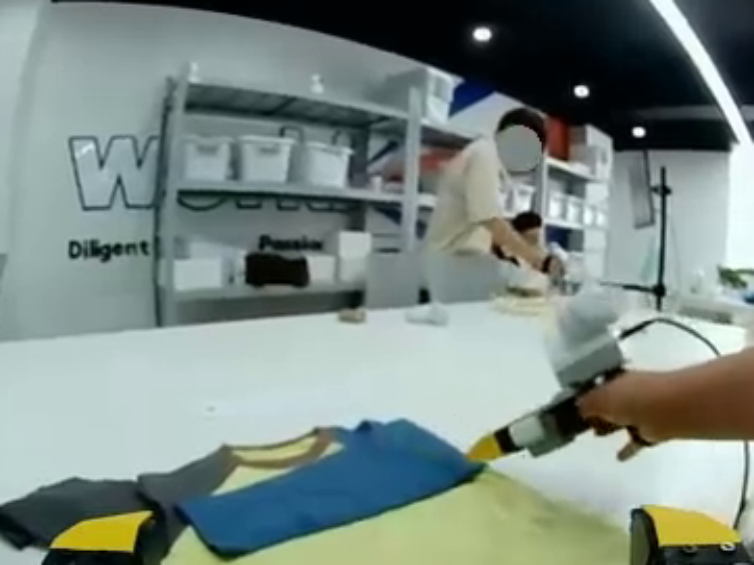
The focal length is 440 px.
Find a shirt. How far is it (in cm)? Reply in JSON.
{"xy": [471, 180], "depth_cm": 178.9}
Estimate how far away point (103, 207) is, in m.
2.136
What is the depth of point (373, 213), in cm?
330.4
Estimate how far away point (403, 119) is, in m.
2.689
